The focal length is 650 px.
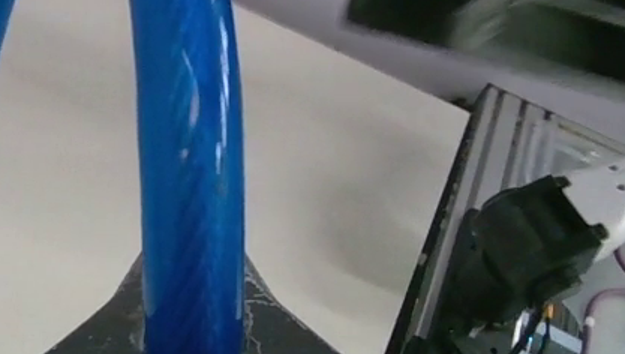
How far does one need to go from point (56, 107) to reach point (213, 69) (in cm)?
61.0

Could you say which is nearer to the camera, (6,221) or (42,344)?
(42,344)

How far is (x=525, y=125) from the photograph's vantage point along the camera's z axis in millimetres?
817

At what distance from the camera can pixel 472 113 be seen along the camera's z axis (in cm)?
84.7

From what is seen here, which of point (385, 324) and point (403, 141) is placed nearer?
point (385, 324)

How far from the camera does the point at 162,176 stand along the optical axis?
0.076 meters

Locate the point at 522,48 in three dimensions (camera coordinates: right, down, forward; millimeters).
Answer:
(65, -41, 218)

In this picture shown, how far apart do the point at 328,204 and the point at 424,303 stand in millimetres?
130

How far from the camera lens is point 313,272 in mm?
601

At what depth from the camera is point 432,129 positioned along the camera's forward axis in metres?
0.769

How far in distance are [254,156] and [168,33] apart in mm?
593

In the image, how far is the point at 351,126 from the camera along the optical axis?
735 mm

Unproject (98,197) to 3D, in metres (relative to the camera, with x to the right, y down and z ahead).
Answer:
(-0.200, 0.019, 0.579)

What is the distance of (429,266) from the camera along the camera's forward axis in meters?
0.649

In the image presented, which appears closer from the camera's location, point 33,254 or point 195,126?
point 195,126

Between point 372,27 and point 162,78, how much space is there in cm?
17.7

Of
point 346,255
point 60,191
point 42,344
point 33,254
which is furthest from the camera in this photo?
point 346,255

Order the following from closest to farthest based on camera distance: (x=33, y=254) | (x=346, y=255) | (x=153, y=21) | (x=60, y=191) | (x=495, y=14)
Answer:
1. (x=153, y=21)
2. (x=495, y=14)
3. (x=33, y=254)
4. (x=60, y=191)
5. (x=346, y=255)

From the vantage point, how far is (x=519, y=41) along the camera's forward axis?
0.710 ft

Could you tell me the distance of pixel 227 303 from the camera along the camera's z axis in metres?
0.082

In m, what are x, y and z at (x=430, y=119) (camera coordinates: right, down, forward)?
(0.133, -0.067, 0.781)

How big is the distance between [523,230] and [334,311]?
0.564 ft

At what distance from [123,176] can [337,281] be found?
0.738 ft
